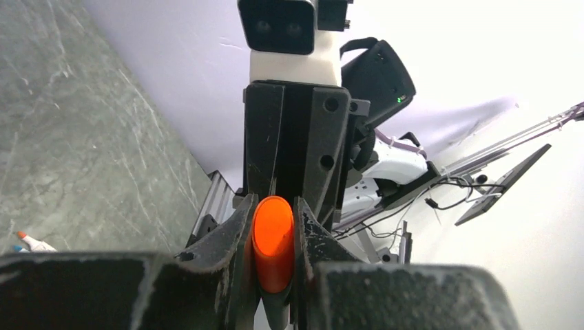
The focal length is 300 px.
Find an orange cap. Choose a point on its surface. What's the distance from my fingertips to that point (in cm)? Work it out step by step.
Where the fingertips would meet: pixel (279, 201), depth ≈ 14.9 cm
Orange cap: pixel (273, 227), depth ≈ 10.5 cm
Ahead = object depth - fingertip depth = 10.5 - 14.9 = -4.4 cm
Right of the fingertips ≈ 0.0 cm
Down from the fingertips ≈ 0.4 cm
Straight-line distance = √(ahead² + right² + down²) = √((-4.4)² + 0.0² + 0.4²) = 4.4 cm
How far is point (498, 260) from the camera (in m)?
1.15
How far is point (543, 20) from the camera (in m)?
0.77
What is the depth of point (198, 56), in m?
0.68
